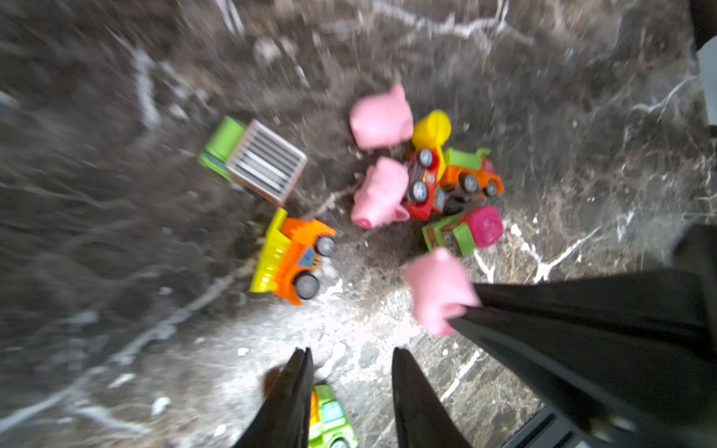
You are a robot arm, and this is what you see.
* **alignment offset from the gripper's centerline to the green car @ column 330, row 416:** Left 12 mm, down 70 mm.
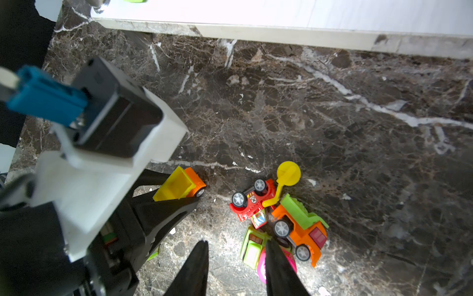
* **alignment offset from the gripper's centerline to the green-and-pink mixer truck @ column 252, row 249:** Right 15 mm, down 45 mm.
